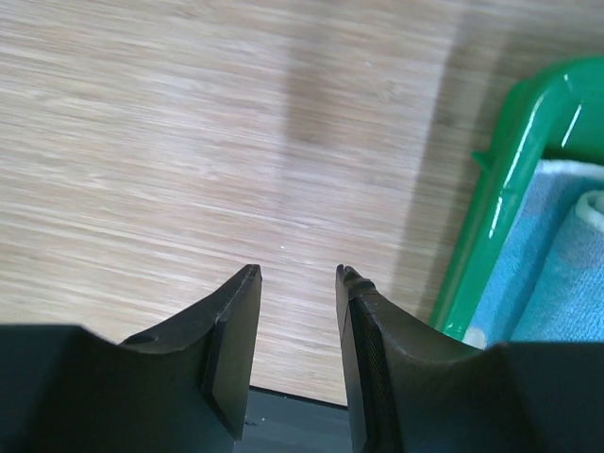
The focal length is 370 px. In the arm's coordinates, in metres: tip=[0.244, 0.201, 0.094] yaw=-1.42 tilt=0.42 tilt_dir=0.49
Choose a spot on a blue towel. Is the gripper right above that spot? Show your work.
Blue towel: at (561, 181)
Where the gripper would land: (319, 194)
Error right in the image ≈ 0.122 m
Error up in the image ≈ 0.022 m
Image right, in the arm's axes = (cos(yaw), sin(yaw)) = (cos(-1.42), sin(-1.42)) = (0.150, -0.989)
Image up, in the arm's axes = (-sin(yaw), cos(yaw)) = (0.989, 0.150)
Move = error right × image right + error up × image up = 0.122 × (0.150, -0.989) + 0.022 × (0.989, 0.150) = (0.040, -0.117) m
Goal = tip + move = (0.244, 0.201) + (0.040, -0.117) = (0.284, 0.084) m
Length of the move = √(0.040² + (-0.117)²) = 0.124 m
Lined up (within 0.02 m)? 0.124 ≥ 0.02, so no
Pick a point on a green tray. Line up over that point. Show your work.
Green tray: at (552, 112)
Where the gripper would land: (319, 194)
Error right in the image ≈ 0.087 m
Error up in the image ≈ 0.062 m
Image right, in the arm's axes = (cos(yaw), sin(yaw)) = (cos(-1.42), sin(-1.42)) = (0.150, -0.989)
Image up, in the arm's axes = (-sin(yaw), cos(yaw)) = (0.989, 0.150)
Move = error right × image right + error up × image up = 0.087 × (0.150, -0.989) + 0.062 × (0.989, 0.150) = (0.074, -0.077) m
Goal = tip + move = (0.244, 0.201) + (0.074, -0.077) = (0.318, 0.124) m
Length of the move = √(0.074² + (-0.077)²) = 0.107 m
Lined up before the move (within 0.02 m)? 0.107 ≥ 0.02, so no
